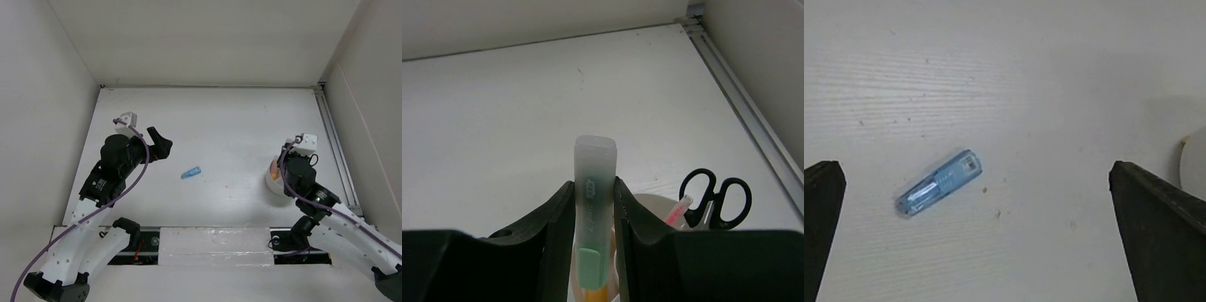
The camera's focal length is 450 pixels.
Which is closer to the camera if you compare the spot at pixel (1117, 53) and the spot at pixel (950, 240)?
The spot at pixel (950, 240) is the nearer one.

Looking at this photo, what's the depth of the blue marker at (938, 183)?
About 0.398 metres.

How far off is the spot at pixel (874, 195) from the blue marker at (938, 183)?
~0.056 metres

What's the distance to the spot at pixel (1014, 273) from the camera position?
It's about 0.435 metres away.

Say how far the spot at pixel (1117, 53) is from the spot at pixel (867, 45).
About 0.310 metres.

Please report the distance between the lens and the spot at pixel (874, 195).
It's 0.381 metres away.

